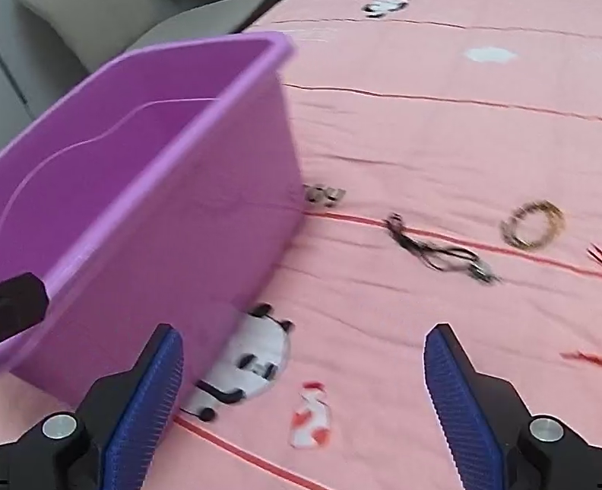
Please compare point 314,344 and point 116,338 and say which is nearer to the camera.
point 116,338

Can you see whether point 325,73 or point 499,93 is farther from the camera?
point 325,73

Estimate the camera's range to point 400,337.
35.8 cm

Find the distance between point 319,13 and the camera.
88.6 cm

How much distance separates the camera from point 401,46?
70.2 cm

